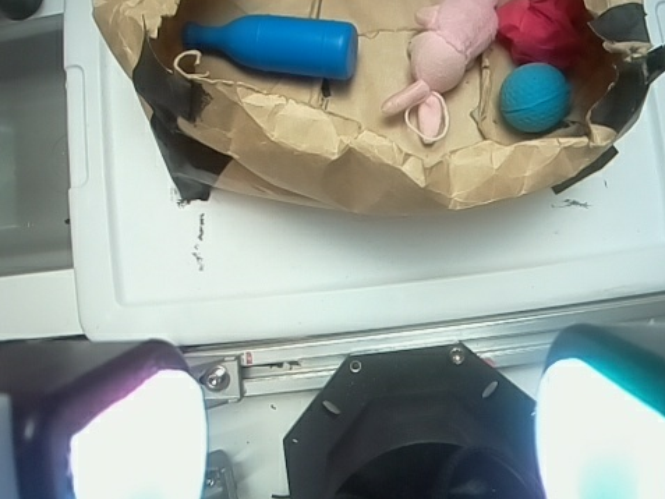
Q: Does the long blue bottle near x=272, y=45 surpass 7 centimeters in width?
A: no
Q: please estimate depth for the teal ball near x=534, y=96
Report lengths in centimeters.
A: roughly 25.6 centimeters
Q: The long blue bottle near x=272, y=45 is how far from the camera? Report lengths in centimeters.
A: roughly 26.9 centimeters
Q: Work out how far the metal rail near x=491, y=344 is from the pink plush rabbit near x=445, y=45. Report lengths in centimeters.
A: roughly 17.9 centimeters
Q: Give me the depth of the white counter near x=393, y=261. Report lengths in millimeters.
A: roughly 280 millimeters
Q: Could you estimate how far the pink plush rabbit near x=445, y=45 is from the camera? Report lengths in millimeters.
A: roughly 262 millimeters
